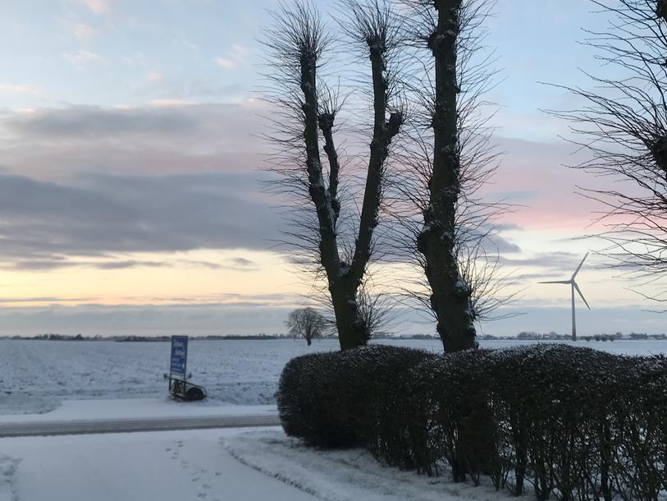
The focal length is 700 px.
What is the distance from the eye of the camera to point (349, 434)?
11330 millimetres

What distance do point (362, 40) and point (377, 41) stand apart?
434mm

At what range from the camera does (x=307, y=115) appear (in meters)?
15.7

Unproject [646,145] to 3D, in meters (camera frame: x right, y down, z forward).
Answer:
(3.29, -1.09, 7.61)

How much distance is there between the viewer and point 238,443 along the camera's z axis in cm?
1277

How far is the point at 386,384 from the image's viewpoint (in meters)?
9.69

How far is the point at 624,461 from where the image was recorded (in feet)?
19.8

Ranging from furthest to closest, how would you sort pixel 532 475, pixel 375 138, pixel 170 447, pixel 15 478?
pixel 375 138 → pixel 170 447 → pixel 15 478 → pixel 532 475

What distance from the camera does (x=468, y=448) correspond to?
7.93 m

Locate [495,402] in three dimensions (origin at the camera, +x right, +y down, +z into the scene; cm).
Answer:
(170, 160, 739)

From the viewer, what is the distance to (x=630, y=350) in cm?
6155

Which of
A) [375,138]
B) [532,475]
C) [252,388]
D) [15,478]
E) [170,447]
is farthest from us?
[252,388]

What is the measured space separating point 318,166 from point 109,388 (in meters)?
15.6

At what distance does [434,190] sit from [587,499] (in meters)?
6.06

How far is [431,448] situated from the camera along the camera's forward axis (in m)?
8.76

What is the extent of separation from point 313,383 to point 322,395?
0.30m

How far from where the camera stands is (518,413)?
7.10m

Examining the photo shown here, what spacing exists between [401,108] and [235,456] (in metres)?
7.99

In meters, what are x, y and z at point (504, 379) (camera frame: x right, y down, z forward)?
(1.77, 1.34, 7.28)

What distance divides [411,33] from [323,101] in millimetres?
3458

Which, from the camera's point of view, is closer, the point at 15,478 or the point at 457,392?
the point at 457,392

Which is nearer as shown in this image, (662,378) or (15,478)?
(662,378)

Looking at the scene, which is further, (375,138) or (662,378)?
(375,138)
